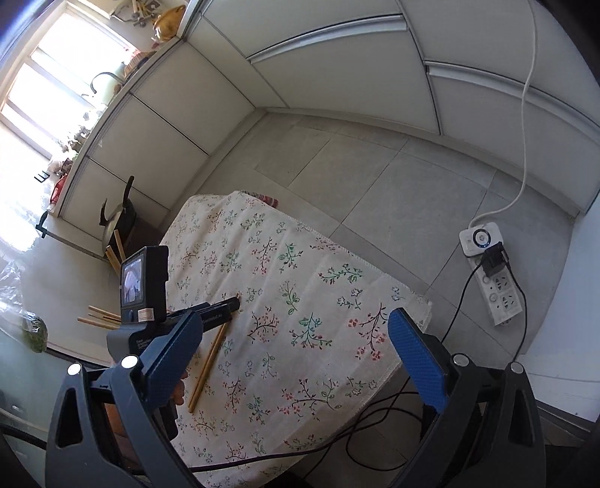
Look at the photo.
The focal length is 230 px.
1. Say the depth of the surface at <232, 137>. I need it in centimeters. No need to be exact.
125 cm.
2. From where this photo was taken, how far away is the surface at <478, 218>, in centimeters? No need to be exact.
41 cm.
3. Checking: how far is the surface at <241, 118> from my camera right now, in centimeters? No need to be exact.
120 cm.
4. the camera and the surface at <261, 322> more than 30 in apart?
Nope.
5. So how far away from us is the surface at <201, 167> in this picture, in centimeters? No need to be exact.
124 cm.
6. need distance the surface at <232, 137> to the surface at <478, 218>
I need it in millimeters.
1306 mm.
